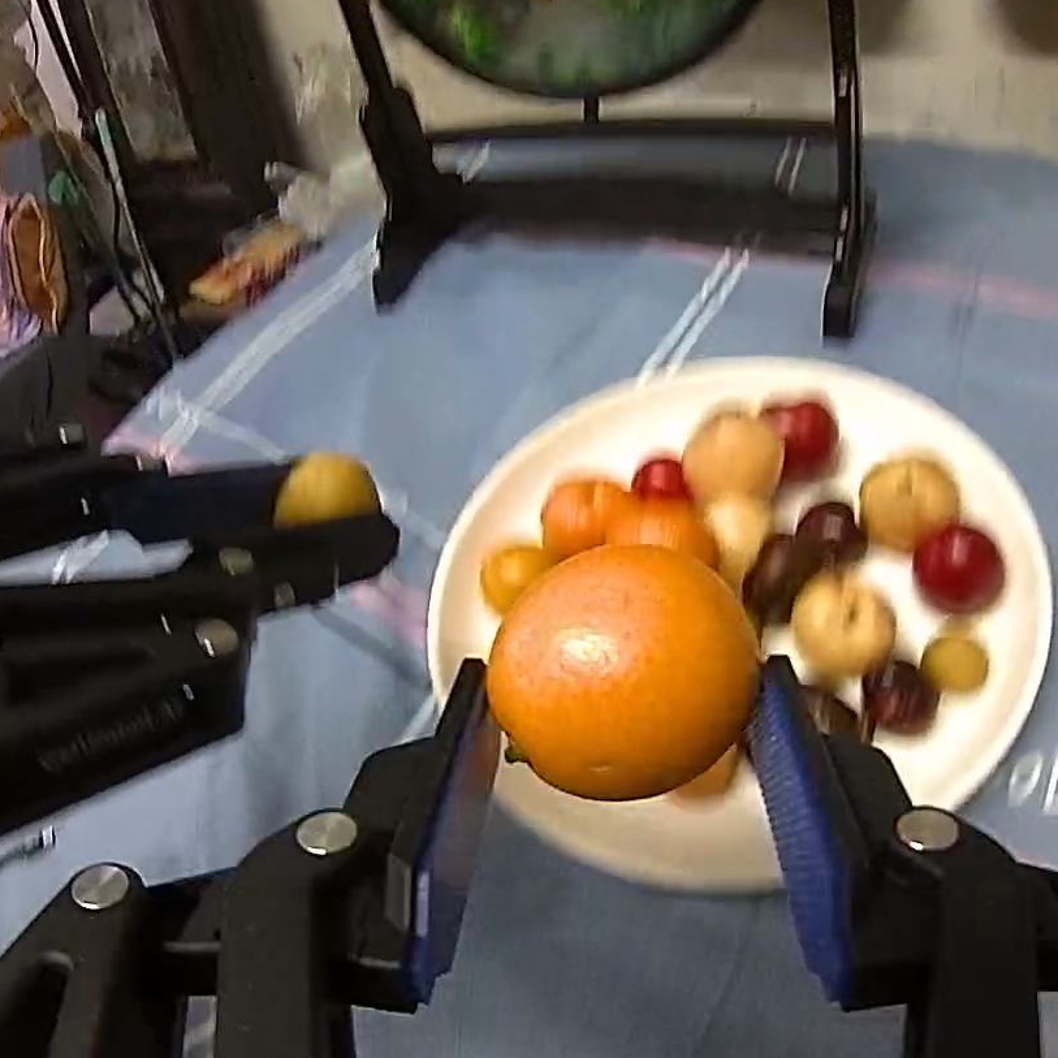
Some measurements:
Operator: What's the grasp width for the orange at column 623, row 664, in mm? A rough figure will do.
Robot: 37mm
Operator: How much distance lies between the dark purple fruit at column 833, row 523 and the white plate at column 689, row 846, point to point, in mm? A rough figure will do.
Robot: 144mm
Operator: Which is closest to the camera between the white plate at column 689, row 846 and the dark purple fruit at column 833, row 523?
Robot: the white plate
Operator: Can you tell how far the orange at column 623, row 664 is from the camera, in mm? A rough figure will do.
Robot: 102mm
